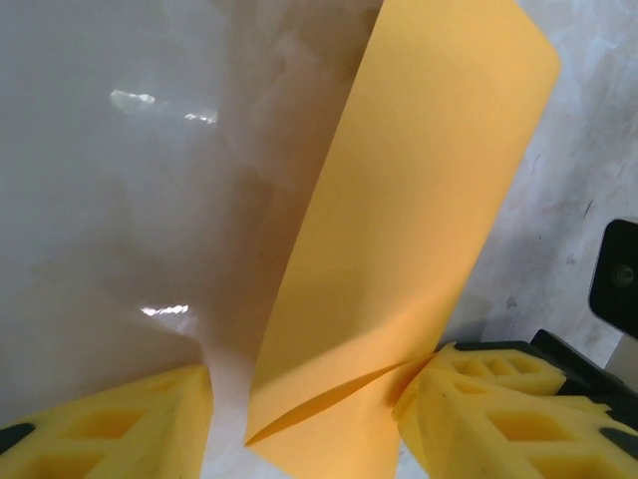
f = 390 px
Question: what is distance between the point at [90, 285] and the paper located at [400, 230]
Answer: about 3.0 inches

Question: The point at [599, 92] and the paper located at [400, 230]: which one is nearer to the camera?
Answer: the paper located at [400, 230]

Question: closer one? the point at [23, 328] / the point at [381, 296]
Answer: the point at [23, 328]

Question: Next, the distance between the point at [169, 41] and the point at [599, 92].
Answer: about 6.8 inches

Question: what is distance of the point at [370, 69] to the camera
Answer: about 3.5 inches

